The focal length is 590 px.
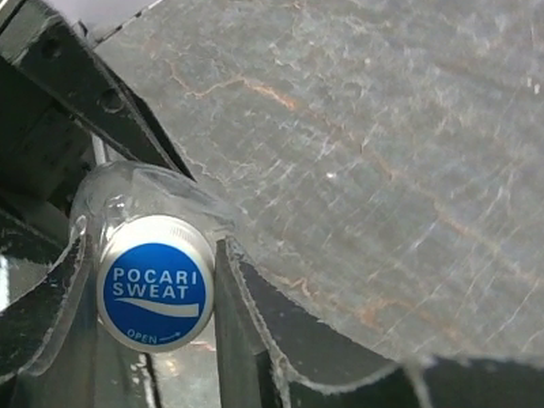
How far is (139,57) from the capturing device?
2.004ft

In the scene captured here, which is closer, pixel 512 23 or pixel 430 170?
pixel 430 170

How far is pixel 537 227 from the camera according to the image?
333 mm

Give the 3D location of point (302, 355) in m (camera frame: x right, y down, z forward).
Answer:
(0.004, 0.019, 0.078)

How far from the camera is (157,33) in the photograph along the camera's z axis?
0.626 m

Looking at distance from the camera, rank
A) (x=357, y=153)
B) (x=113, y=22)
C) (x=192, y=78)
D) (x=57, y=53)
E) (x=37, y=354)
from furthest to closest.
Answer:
(x=113, y=22) > (x=192, y=78) > (x=357, y=153) > (x=57, y=53) > (x=37, y=354)

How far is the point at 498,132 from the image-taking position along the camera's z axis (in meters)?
0.376

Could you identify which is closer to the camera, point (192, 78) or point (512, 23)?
point (512, 23)

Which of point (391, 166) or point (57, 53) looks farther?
point (391, 166)

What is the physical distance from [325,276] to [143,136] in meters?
0.186

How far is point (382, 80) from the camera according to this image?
441 mm

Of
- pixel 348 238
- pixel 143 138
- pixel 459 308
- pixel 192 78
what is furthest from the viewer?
pixel 192 78

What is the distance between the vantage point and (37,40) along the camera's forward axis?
169 millimetres

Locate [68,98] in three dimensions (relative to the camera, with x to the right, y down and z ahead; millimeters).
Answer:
(-69, -36, 190)

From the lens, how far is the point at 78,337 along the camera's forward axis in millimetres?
82

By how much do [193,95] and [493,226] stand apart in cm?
28.7

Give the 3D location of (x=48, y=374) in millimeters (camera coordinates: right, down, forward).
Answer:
(-26, 20, 66)

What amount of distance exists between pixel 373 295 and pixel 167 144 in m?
0.169

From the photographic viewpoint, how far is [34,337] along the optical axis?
0.079m

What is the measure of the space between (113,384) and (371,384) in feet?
1.231

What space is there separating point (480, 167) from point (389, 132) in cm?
6.6

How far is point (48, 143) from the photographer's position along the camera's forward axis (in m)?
0.224

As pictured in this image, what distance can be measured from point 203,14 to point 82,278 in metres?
0.540
